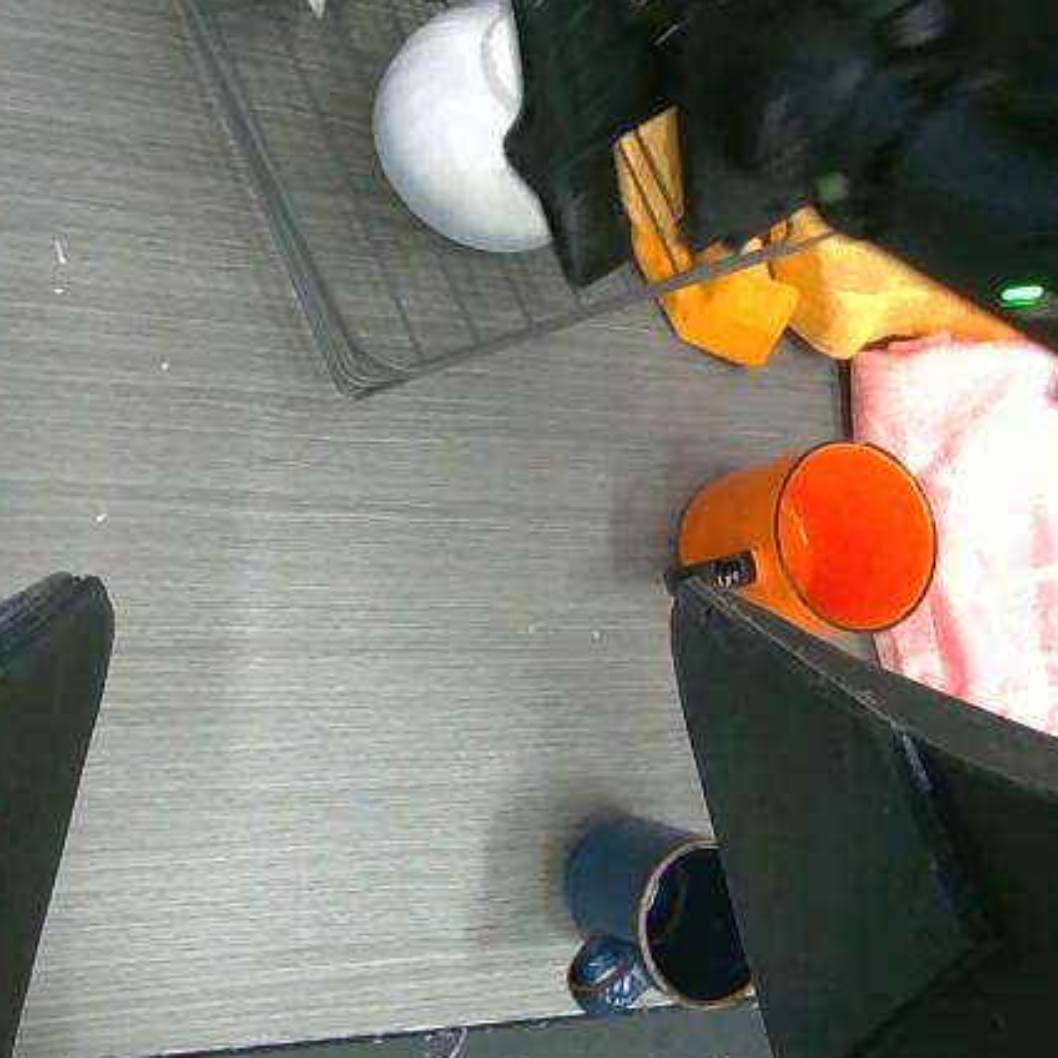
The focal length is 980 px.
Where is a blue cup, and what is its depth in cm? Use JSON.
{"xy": [645, 884], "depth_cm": 38.1}
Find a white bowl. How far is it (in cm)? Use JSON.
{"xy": [450, 88], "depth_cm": 42.7}
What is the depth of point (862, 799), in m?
0.09
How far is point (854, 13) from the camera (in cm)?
22.2
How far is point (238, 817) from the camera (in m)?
0.41
